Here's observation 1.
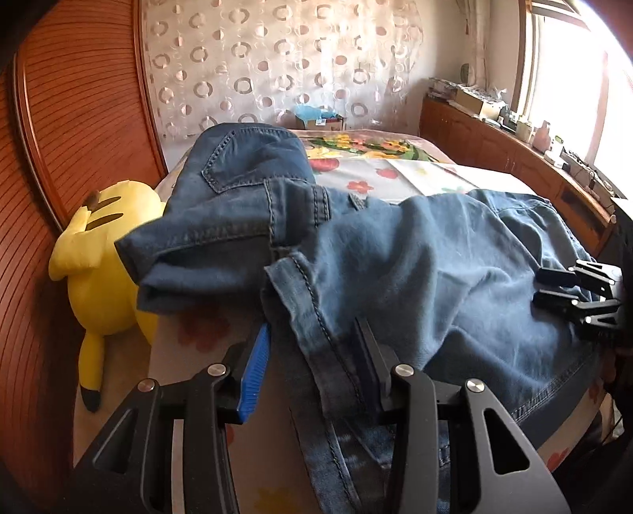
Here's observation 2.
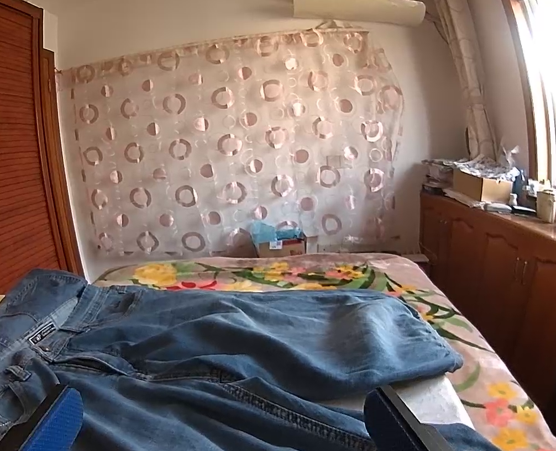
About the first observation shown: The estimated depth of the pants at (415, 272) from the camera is 5.0 in.
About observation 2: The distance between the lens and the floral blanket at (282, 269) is 55.8 in.
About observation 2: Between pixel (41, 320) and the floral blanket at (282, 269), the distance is 43.0 in.
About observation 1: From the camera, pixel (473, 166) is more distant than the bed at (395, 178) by 41.0 in.
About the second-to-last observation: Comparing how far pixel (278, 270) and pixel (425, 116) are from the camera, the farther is pixel (425, 116).
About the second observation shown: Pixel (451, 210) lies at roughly 68.9 in from the camera.
